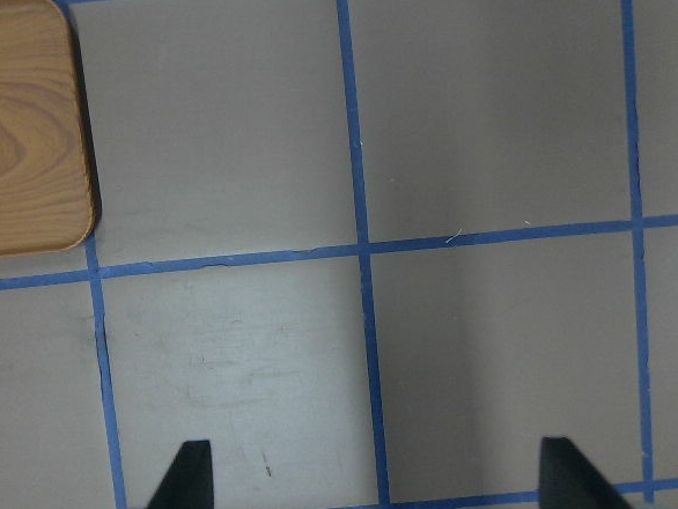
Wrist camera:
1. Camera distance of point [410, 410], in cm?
48.7 centimeters
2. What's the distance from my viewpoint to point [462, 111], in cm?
47.1 centimeters
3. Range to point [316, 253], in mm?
477 millimeters
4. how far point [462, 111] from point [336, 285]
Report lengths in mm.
188 millimeters
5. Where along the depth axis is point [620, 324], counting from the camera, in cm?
48.3 centimeters
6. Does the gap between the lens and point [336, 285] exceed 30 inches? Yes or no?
No
